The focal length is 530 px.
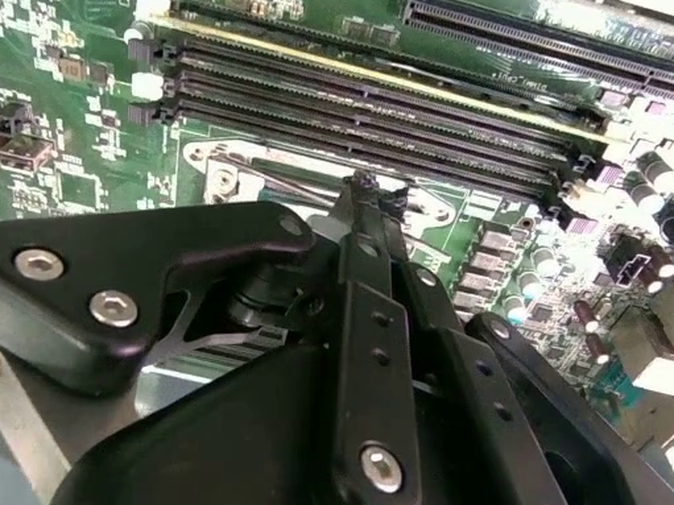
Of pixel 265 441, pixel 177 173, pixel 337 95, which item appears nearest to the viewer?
pixel 265 441

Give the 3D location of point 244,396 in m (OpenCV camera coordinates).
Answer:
(-0.013, 0.020, 0.073)

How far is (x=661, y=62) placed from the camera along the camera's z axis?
15.5 cm

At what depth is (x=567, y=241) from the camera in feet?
0.665

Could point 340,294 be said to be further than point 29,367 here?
Yes

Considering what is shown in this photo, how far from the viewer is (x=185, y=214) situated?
0.098m

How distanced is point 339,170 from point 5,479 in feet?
0.582

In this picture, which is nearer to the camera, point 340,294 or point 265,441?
point 265,441

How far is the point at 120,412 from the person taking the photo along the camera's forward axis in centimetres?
7.1

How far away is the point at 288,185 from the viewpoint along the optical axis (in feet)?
0.619

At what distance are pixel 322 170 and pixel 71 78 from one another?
0.299 ft

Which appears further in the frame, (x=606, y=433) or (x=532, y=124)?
(x=532, y=124)

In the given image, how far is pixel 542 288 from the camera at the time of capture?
208 millimetres

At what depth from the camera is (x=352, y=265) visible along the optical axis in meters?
0.108

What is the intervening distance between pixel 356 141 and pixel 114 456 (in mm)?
140

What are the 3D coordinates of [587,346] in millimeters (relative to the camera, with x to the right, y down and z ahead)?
(110, 41, 231)

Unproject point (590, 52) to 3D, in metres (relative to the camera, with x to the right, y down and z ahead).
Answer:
(0.073, -0.058, 0.151)

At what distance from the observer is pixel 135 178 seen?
198 mm

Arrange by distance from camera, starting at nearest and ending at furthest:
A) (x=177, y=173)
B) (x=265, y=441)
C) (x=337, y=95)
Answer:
(x=265, y=441)
(x=337, y=95)
(x=177, y=173)

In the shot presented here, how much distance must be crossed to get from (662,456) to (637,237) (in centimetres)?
9.3

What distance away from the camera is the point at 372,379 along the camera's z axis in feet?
0.250

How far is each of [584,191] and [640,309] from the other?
0.079m
